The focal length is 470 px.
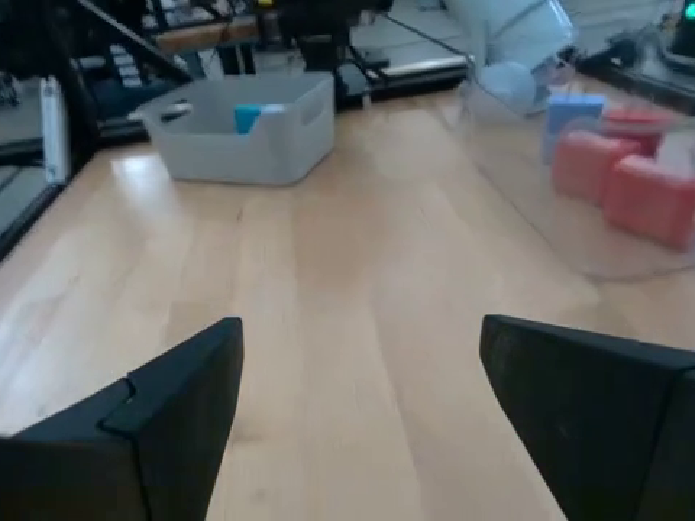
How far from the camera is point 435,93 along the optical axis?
69.0 centimetres

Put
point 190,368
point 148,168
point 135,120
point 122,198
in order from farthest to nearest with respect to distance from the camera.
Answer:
1. point 135,120
2. point 148,168
3. point 122,198
4. point 190,368

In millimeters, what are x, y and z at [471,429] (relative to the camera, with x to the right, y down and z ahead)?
(60, 82, 232)

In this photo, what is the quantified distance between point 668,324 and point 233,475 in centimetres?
25.0

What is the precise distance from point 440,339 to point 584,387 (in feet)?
0.70

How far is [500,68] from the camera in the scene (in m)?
0.53

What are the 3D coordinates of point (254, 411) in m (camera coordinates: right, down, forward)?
(-0.051, 0.083, 0.254)

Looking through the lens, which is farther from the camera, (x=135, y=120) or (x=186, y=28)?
(x=186, y=28)

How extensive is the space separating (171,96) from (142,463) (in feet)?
1.89

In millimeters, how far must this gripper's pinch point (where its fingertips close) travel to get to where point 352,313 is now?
204

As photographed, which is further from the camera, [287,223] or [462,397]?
[287,223]

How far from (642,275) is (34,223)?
0.58 m

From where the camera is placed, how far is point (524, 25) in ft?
1.68

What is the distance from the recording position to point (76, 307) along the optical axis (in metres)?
0.35

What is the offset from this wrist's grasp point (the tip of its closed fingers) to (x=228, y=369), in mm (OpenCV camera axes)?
(-29, 3, -17)

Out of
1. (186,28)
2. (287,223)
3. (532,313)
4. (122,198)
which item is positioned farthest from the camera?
(186,28)

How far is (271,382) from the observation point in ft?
0.89

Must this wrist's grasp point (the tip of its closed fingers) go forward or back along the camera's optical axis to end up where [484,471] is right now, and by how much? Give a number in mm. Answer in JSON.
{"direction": "forward", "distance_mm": 103}

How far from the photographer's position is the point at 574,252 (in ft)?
1.11

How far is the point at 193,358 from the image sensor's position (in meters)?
0.08

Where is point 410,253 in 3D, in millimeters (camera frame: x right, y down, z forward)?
(47, -5, 362)

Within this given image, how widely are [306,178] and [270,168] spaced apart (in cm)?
4.3

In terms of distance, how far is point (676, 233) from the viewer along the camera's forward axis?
0.32 m

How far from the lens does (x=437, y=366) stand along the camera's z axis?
0.27 meters

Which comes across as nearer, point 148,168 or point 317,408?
point 317,408

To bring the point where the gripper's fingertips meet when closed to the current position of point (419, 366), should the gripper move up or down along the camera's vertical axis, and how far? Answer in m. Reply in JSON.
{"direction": "down", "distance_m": 0.042}

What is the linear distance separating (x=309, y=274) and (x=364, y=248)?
5.1 centimetres
